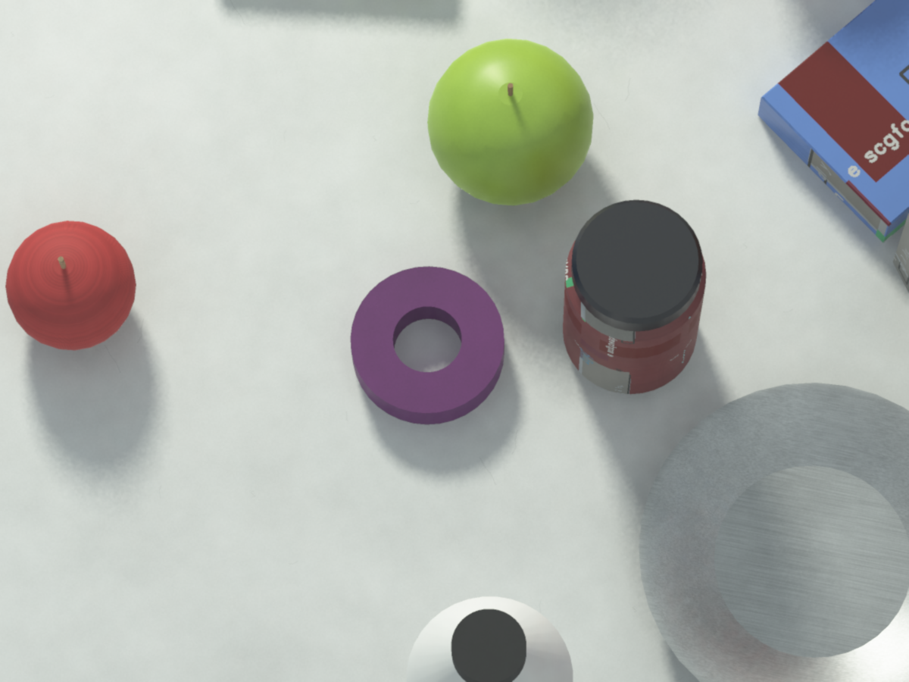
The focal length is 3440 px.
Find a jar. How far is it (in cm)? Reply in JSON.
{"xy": [633, 296], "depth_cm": 150.5}
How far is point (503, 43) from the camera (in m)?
1.593
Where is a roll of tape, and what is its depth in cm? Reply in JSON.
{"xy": [409, 307], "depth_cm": 159.8}
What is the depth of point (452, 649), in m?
1.361
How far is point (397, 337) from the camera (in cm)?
161.2
